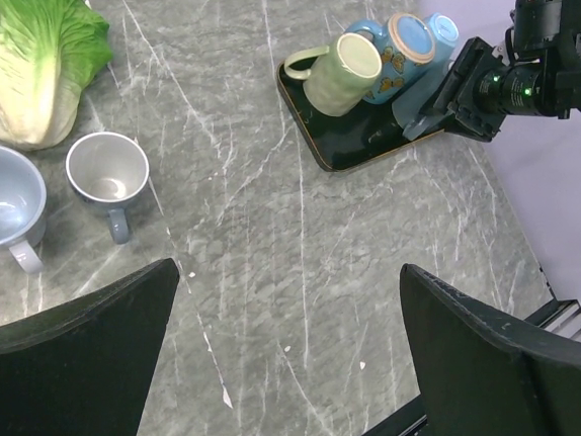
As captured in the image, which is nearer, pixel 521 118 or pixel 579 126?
pixel 579 126

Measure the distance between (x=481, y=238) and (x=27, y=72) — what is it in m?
0.66

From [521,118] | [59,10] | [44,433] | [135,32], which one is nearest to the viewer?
[44,433]

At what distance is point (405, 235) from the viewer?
1.957 feet

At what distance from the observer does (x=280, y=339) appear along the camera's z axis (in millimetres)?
471

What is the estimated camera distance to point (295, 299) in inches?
19.41

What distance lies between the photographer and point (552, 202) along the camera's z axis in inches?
27.80

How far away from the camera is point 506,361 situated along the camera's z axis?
0.07 m

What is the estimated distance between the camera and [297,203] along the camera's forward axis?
53.5 centimetres

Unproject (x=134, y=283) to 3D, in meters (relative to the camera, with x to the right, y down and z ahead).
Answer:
(-0.046, 0.019, 0.117)

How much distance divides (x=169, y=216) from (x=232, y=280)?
0.10 m

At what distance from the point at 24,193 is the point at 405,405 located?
50.0 centimetres

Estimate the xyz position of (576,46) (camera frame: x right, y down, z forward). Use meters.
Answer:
(0.272, -0.164, 0.367)

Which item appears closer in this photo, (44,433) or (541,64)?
(44,433)

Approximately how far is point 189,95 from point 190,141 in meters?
0.07

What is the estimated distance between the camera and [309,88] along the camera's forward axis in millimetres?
582

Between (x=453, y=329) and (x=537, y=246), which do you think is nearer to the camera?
(x=453, y=329)

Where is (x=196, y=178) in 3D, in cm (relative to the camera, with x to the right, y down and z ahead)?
(-11.4, -4.8, 48.8)

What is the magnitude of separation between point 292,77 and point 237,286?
0.31 meters

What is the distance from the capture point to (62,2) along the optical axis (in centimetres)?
39.2

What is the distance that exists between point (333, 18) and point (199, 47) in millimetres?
256

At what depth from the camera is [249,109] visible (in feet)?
1.80

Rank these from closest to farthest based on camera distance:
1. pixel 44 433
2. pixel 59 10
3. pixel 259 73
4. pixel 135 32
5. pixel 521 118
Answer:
pixel 44 433, pixel 59 10, pixel 135 32, pixel 259 73, pixel 521 118
